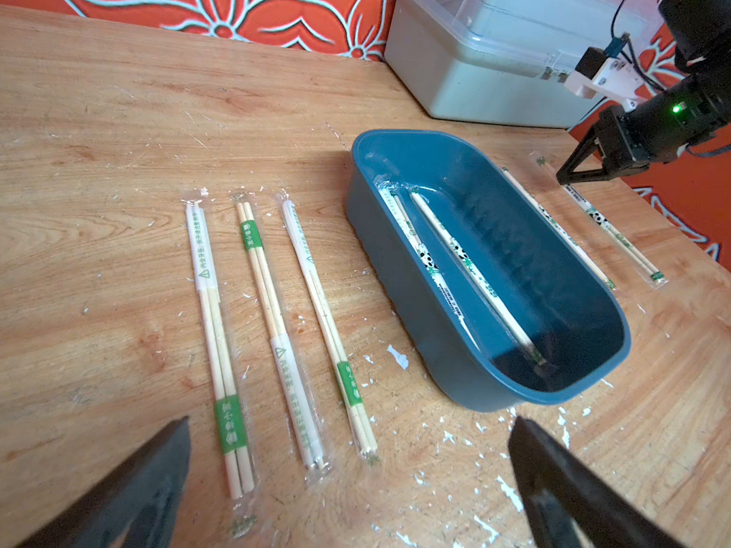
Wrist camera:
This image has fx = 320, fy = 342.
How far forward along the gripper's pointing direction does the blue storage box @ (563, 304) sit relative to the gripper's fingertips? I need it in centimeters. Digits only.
17.0
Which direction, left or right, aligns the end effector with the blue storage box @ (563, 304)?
right
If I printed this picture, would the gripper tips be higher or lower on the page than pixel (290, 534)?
higher
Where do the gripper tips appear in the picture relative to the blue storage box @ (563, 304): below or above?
below
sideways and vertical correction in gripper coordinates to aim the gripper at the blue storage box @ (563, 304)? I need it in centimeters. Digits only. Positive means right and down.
[19.1, 7.6]
